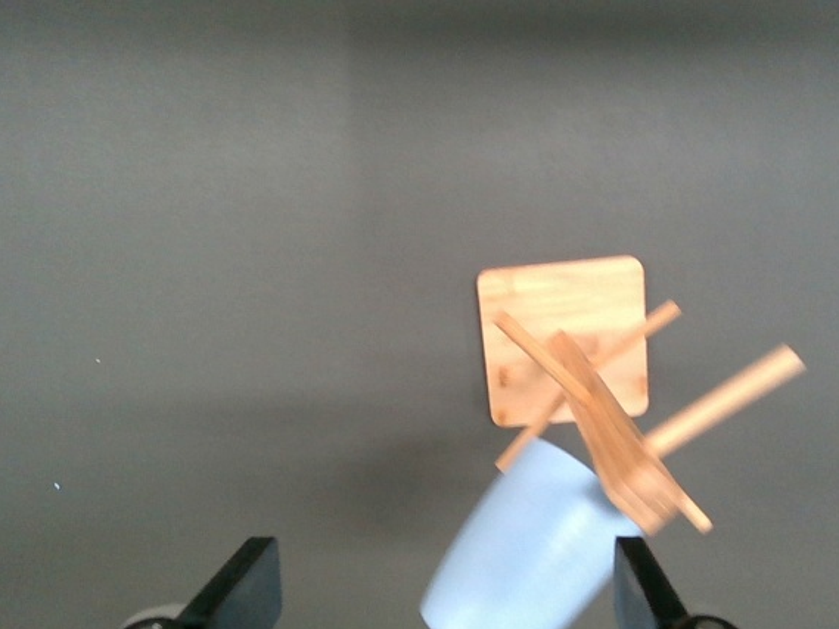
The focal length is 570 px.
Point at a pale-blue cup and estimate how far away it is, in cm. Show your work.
Pixel: (530, 559)
Opposite edges: (469, 517), (580, 612)
Size in pixels = sqrt((580 - 469)**2 + (612 - 517)**2) = 146 px
Physical size ~ 7.1 cm
Distance from the camera = focal length * physical size / size in pixels = 570 * 7.1 / 146 = 27.7 cm
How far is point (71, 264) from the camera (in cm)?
57.7
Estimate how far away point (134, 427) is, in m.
0.612
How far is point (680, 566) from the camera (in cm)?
63.6
